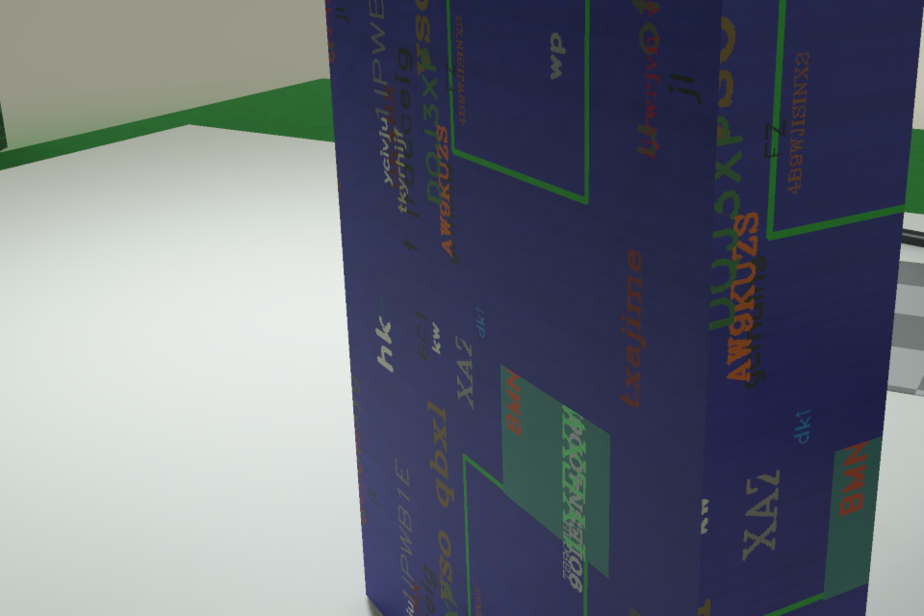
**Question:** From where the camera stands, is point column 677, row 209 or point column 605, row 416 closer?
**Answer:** point column 677, row 209

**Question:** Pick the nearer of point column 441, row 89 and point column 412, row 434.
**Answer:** point column 441, row 89

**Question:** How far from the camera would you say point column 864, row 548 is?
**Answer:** approx. 28.5 centimeters

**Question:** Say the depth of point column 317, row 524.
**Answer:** approx. 51.1 centimeters

